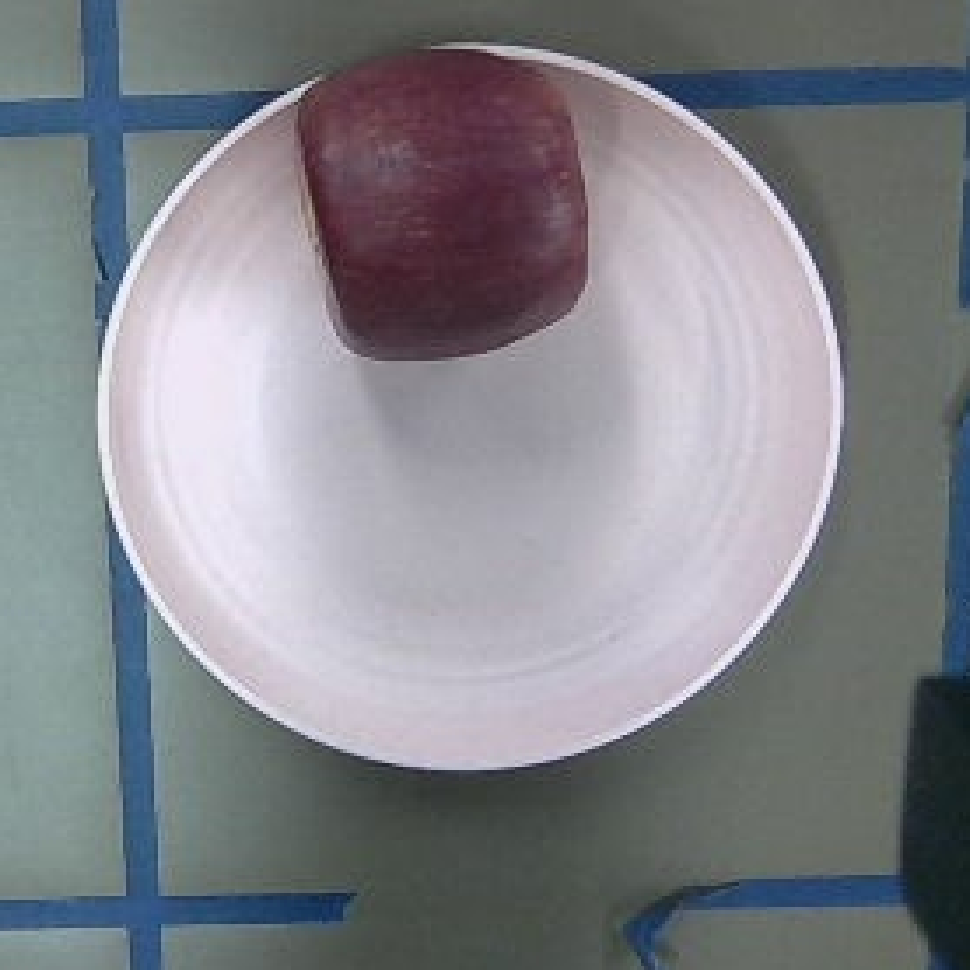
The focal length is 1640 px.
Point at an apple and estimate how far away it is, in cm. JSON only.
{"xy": [446, 194], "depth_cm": 37.3}
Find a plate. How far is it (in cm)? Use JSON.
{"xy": [485, 562], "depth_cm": 46.6}
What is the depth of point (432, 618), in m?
0.468
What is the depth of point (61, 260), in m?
0.457
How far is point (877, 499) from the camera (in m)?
0.465
